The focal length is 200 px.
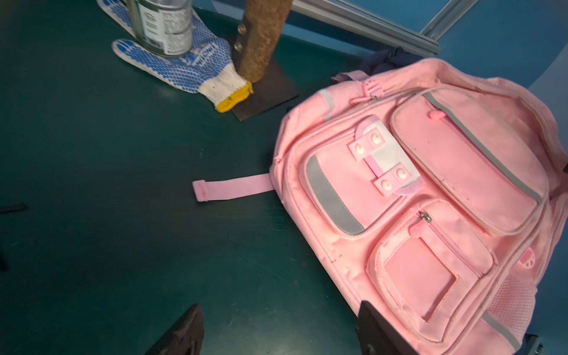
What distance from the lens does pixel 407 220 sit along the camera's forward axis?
25.5cm

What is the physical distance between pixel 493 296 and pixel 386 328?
28.0 centimetres

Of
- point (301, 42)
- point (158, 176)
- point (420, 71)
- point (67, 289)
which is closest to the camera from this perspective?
point (67, 289)

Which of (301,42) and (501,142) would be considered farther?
(301,42)

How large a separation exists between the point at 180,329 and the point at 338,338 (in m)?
0.239

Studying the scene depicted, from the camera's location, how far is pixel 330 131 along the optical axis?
26.6 cm

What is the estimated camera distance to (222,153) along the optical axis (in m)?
0.259

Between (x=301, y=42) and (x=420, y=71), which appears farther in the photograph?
(x=301, y=42)

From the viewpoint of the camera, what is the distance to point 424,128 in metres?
0.290

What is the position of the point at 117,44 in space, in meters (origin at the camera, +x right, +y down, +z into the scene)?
(-0.195, -0.160, 0.236)

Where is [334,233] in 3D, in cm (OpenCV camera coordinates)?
(6.5, 5.3, 24.3)

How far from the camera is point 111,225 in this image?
189mm

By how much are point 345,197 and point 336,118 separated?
104 mm

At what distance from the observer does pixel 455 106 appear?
0.994 feet

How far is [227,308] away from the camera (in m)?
0.207

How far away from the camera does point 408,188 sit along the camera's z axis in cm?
26.7

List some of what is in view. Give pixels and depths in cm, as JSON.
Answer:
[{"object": "tin can", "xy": [163, 24], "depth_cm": 22.7}, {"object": "blue-dotted glove", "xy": [184, 67], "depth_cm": 26.4}, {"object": "backpack", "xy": [430, 200], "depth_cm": 26.6}]

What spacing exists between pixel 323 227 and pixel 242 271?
105 mm
